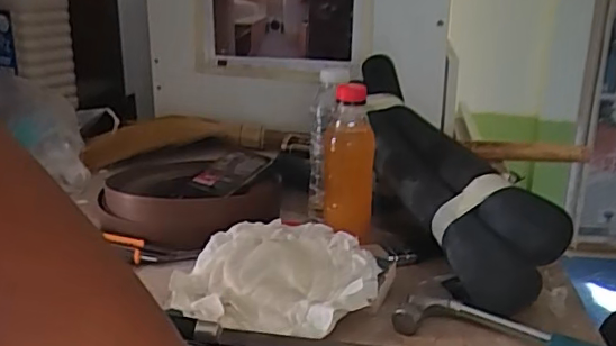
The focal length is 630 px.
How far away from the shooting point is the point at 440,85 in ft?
3.510

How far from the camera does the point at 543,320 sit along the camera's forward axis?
1.828 ft

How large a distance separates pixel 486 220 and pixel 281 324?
202 mm

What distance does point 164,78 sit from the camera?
3.892ft

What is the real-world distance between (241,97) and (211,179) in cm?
40.1

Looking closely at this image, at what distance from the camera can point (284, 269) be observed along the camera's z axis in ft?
1.882

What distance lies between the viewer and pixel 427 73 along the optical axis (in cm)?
103.5

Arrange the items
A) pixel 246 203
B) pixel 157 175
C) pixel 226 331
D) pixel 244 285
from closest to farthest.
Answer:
pixel 226 331 < pixel 244 285 < pixel 246 203 < pixel 157 175

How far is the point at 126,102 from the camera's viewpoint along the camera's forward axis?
1433 millimetres

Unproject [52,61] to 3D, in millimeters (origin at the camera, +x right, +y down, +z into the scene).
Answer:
(-431, -189, 1060)

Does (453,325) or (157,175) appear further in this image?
(157,175)

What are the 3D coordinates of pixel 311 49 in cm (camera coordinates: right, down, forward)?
(0.7, -21.9, 111.8)

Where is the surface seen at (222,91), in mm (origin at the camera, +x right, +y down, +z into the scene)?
(-160, -152, 1171)

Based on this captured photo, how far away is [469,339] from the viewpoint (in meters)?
0.526

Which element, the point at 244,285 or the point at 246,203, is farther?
the point at 246,203

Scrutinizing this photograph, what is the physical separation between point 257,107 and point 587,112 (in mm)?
1527

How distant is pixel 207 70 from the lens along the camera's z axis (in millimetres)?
1154

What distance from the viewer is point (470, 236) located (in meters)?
0.563

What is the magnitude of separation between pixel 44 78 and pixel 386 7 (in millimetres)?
583

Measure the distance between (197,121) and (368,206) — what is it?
0.470 meters

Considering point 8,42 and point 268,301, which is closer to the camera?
point 268,301

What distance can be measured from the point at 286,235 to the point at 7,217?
1.397ft

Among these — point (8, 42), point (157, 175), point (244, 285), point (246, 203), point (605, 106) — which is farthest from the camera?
point (605, 106)
